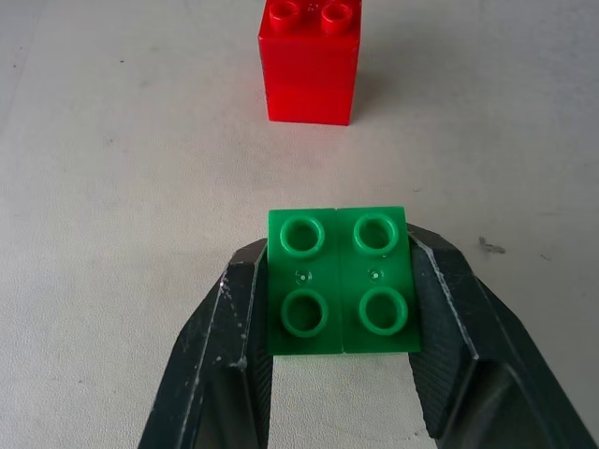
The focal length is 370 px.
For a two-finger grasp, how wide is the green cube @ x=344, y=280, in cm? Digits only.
3.2
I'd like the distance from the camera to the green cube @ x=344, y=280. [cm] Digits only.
8.3
